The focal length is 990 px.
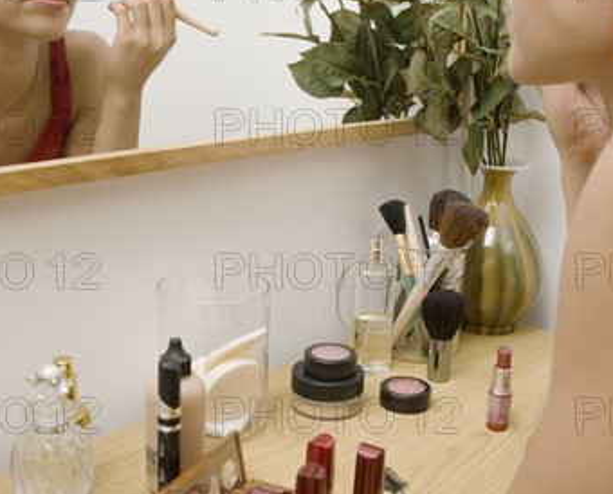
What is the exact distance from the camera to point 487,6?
43.3 inches

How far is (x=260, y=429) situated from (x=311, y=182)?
12.0 inches

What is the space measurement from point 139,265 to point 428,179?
0.46 meters

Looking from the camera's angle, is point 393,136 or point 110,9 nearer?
point 110,9

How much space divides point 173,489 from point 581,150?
49 cm

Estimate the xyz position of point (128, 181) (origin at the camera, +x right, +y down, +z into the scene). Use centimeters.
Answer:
(-17, -6, 95)

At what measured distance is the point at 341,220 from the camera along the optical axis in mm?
1191

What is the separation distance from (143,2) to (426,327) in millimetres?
453

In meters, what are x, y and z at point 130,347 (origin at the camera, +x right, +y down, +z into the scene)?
(-0.17, 0.10, 0.99)

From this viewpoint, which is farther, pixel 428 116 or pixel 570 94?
pixel 428 116

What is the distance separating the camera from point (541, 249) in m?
1.34

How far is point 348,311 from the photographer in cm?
119

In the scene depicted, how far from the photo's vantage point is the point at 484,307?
4.02 ft

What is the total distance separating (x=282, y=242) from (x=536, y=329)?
40cm

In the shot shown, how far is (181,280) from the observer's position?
40.1 inches

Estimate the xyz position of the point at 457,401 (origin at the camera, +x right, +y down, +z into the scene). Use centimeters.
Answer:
(16, 17, 105)

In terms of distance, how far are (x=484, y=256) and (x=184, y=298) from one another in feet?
1.30

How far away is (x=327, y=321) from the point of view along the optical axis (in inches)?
47.1

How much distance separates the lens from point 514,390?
108cm

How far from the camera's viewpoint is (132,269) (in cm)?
98

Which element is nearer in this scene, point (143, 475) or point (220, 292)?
point (143, 475)
